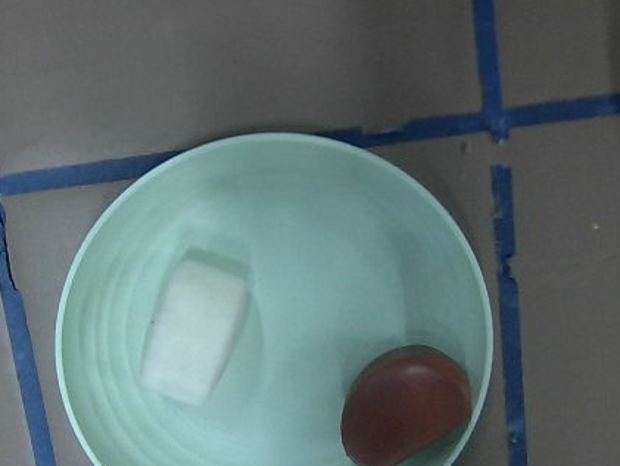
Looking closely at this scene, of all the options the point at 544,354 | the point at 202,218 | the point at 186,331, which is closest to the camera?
the point at 186,331

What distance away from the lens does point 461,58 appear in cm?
32.6

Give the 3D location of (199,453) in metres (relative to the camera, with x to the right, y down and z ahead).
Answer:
(-0.055, 0.110, 0.332)

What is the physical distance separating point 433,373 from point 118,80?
7.62 inches

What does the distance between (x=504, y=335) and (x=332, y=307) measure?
0.294 ft

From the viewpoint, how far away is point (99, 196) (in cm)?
31.7

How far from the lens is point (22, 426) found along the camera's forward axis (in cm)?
32.8

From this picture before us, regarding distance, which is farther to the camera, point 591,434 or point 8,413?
point 591,434

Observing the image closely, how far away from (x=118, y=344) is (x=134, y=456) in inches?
2.21

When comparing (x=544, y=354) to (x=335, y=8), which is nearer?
(x=335, y=8)

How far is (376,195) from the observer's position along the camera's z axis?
12.40 inches

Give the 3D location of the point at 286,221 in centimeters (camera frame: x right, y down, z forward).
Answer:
(-1.1, -0.5, 32.2)

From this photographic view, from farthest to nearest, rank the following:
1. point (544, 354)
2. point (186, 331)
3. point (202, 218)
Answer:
point (544, 354)
point (202, 218)
point (186, 331)

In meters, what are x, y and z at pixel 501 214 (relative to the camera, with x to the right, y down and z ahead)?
(0.092, -0.009, 0.339)

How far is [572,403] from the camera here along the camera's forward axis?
0.358 metres

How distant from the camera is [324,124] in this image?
0.324 meters

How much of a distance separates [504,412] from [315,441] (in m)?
0.099

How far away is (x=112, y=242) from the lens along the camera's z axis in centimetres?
30.1

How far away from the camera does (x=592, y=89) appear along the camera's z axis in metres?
0.334

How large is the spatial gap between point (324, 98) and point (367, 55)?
0.088 ft

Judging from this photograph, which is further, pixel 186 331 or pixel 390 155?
pixel 390 155

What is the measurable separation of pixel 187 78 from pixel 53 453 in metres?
0.197

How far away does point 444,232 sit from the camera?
1.029 ft
